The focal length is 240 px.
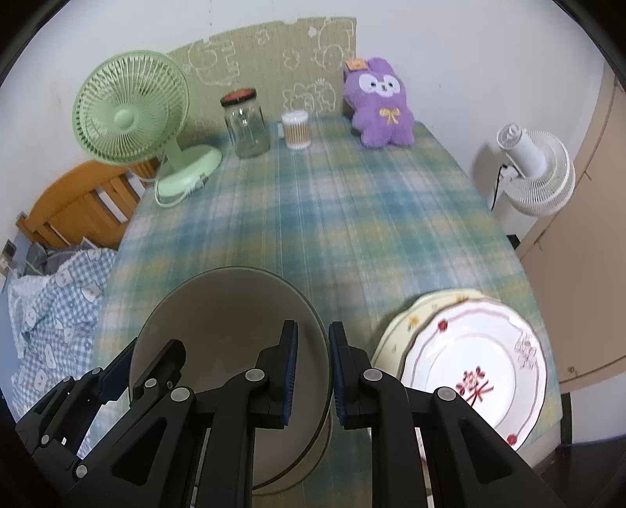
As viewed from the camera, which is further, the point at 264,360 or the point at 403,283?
the point at 403,283

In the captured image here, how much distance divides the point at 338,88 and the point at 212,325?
562 mm

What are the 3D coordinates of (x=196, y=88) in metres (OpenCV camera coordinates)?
(-0.265, -0.414, 0.393)

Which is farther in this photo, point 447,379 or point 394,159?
point 394,159

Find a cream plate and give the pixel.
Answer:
(407, 321)

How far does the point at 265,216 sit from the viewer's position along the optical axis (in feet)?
1.18

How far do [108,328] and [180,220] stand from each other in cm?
22.9

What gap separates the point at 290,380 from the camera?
81 millimetres

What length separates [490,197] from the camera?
56.7 centimetres

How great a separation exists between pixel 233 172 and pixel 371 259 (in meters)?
0.32

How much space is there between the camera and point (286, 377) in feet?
0.26

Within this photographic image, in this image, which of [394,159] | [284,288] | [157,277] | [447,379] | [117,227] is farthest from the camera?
[117,227]

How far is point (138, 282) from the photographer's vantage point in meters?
0.32

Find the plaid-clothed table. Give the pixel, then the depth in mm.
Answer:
(333,219), 343 mm

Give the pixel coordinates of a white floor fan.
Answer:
(536, 172)

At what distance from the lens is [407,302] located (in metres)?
0.27

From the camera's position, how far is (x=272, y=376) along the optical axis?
77 millimetres

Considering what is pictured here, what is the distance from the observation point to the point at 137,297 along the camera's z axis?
0.998ft

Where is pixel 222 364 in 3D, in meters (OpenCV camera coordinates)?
(-0.061, 0.066, 0.149)

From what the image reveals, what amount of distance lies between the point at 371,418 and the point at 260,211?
1.131 feet
